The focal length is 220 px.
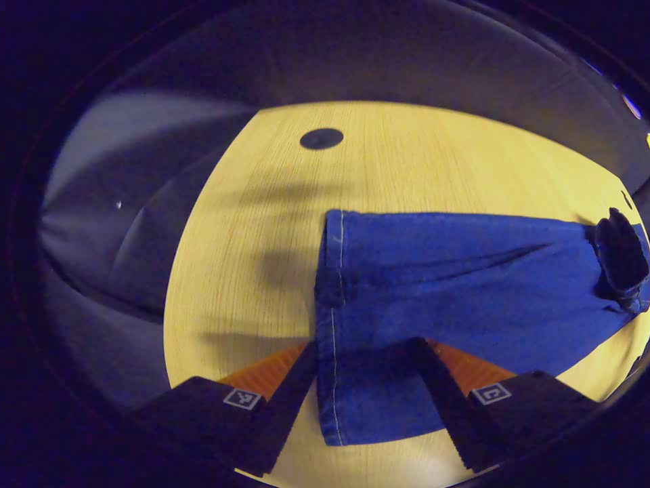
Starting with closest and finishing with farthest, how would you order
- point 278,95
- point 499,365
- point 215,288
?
point 499,365 → point 215,288 → point 278,95

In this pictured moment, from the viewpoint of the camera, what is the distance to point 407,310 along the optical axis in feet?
0.481

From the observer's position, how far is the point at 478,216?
0.171 metres

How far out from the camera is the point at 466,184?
0.628ft

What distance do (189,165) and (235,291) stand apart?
1.216 feet

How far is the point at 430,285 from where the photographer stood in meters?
0.153

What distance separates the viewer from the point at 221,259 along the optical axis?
19.8 cm

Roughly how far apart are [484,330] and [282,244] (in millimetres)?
196

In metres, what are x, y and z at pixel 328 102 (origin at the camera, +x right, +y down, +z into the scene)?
(-0.008, -0.268, 0.292)

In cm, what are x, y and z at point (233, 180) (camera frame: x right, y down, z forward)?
(-11.7, -8.9, 24.6)

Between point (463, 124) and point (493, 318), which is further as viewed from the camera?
point (463, 124)

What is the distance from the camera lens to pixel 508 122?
0.224m

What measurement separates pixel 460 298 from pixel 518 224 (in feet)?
0.398

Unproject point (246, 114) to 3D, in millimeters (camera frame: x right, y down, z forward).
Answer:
(-157, -264, 310)

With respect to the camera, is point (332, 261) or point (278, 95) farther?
point (278, 95)

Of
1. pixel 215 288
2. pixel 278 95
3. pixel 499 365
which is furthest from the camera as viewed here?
pixel 278 95

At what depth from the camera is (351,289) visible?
160mm

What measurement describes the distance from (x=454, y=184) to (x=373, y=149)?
4.13 inches

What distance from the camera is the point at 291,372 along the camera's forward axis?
10.0 cm

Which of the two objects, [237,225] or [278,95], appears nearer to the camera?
[237,225]

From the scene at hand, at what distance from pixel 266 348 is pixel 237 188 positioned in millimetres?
195

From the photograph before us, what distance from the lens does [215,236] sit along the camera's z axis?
21.2cm

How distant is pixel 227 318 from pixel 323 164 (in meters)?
0.205
